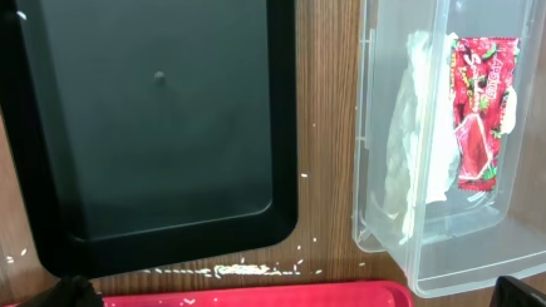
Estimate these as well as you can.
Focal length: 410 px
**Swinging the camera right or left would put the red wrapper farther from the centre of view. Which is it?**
left

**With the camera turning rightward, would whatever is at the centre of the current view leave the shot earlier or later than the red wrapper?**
earlier

